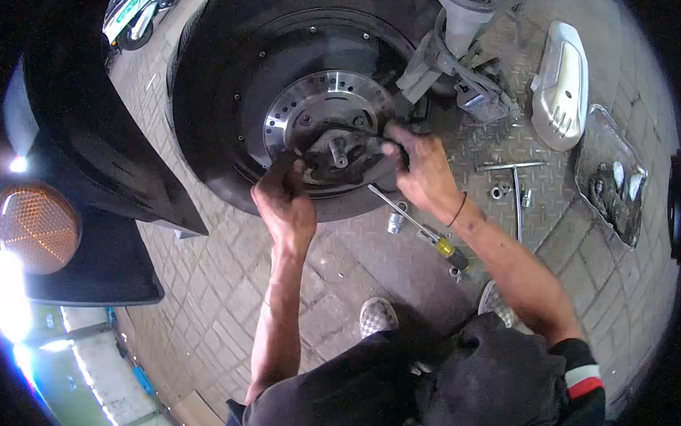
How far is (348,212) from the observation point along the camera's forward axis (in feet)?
1.511

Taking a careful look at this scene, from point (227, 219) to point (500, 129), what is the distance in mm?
854

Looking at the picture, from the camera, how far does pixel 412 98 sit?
0.247 metres

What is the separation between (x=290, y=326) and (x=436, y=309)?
1.207 feet

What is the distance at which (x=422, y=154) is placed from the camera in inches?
9.75

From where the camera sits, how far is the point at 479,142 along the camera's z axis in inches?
17.09

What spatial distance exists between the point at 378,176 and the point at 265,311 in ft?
1.009

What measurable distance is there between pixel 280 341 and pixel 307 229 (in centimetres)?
16.7

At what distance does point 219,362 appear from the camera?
0.853m

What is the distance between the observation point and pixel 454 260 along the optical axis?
1.478 feet

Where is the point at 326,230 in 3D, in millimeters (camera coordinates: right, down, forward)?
(-36, 45, 584)

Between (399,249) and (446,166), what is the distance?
299 millimetres

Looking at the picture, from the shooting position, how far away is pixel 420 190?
0.848 feet

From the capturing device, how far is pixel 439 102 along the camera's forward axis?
30.6 cm

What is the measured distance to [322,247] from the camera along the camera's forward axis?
23.34 inches

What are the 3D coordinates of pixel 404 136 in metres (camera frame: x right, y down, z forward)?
(0.077, -0.092, 0.258)

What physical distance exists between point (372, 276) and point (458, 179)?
1.022ft

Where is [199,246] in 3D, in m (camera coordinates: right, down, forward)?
(-0.574, 0.142, 0.798)
